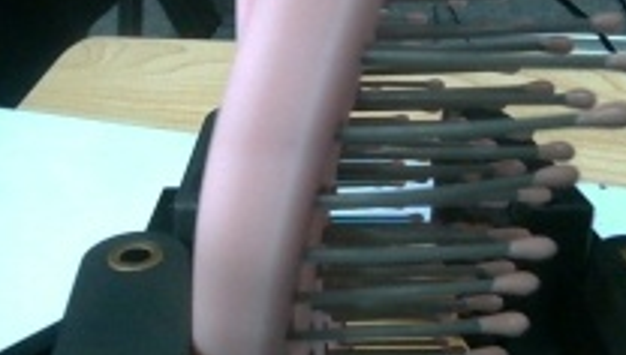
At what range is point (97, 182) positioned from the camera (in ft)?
1.177

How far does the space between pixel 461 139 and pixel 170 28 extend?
1.484m

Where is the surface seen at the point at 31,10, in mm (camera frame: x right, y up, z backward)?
(-543, 322, -1216)

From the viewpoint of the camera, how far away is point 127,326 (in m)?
0.064

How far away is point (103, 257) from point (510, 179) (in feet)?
0.153

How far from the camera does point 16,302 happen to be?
0.321 metres

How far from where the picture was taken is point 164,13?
4.783ft

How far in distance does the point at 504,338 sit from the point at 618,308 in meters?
0.017

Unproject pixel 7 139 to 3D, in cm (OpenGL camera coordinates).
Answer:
(-19.6, 2.4, -41.1)

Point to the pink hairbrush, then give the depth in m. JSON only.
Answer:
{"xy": [314, 106], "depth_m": 0.055}

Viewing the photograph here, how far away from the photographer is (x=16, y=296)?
32.4 centimetres

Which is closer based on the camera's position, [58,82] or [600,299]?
[600,299]

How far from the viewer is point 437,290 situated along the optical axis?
0.076 metres

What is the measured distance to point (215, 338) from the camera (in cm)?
6.3

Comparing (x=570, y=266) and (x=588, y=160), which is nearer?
(x=570, y=266)

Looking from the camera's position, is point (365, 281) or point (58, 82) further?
point (58, 82)

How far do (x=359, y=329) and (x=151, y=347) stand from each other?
26 millimetres

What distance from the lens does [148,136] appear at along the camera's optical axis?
372mm
